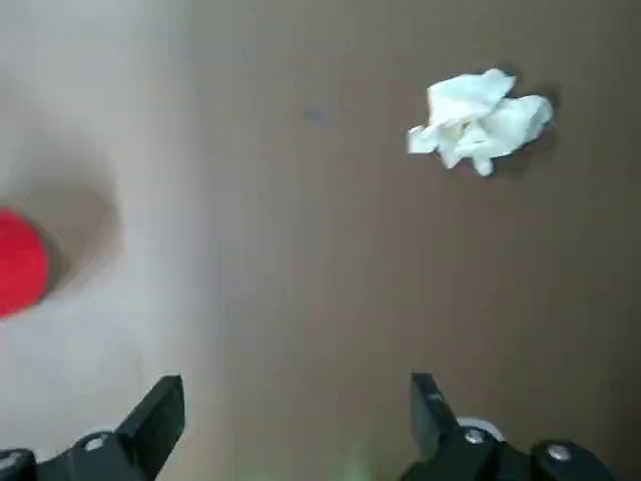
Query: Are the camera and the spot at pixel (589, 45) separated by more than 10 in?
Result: Yes.
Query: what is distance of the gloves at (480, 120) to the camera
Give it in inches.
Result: 23.2 in.
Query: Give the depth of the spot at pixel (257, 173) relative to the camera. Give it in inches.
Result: 23.9 in.
